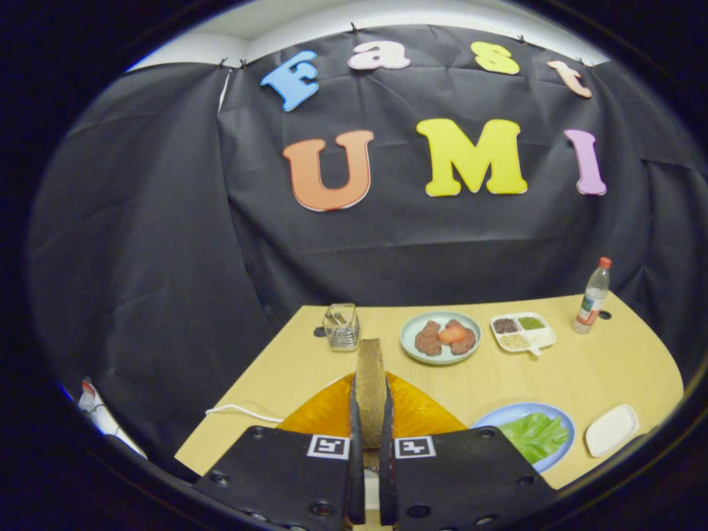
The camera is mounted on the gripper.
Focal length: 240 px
### I'm wondering how far pixel (470, 227) is from the orange tray near (419, 413). Answer in mm. Leave out the unit.
743

### I'm wondering how far the divided white dish near (523, 332) is from pixel (445, 144). Answer in mm. Leave out the unit.
676

### I'm wondering how far pixel (569, 361) is from pixel (288, 133). Answer in mm. Leave out the unit.
1159

### I'm wondering how far pixel (349, 150) is from pixel (559, 272). Answer in mm. Leave out the unit.
927

### distance from camera to the orange tray near (419, 413) (mm)? Leave out the unit.
84

